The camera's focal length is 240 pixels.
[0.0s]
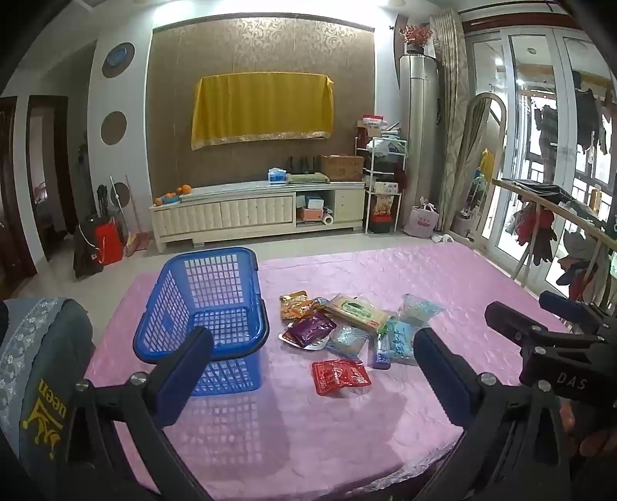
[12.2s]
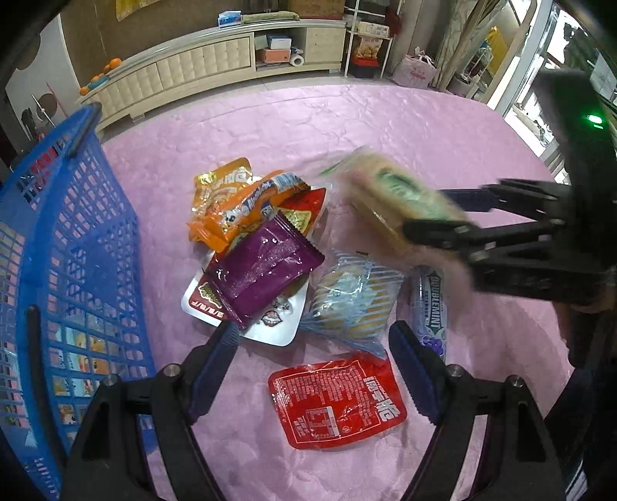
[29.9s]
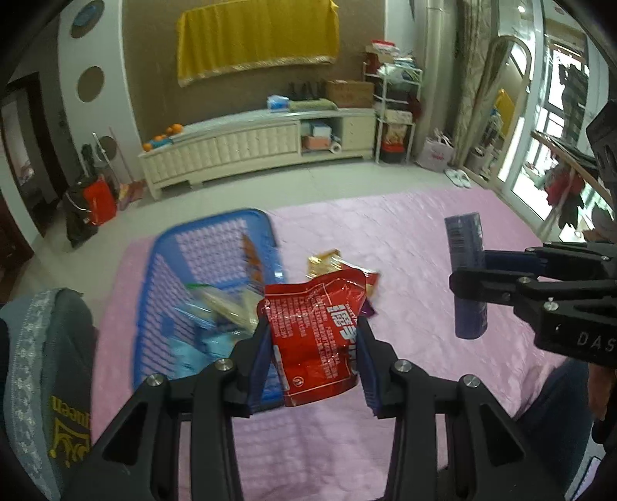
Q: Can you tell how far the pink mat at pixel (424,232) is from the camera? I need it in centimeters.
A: 45.4
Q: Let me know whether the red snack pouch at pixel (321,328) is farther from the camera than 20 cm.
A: No.
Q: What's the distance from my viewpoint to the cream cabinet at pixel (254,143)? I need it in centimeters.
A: 136.9
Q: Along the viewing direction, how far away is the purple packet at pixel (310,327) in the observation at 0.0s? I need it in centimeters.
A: 40.2
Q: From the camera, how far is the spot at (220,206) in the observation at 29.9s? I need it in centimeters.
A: 127.6
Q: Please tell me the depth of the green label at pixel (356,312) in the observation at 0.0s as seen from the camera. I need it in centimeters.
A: 41.8
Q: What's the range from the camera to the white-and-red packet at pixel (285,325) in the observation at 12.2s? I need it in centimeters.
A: 15.1
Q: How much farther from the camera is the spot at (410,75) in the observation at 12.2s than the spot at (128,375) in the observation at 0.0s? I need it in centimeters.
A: 86.6
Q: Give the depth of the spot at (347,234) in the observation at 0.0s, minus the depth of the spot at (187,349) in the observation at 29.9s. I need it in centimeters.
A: 168.2
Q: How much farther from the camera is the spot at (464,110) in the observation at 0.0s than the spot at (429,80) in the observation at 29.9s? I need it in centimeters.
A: 20.0
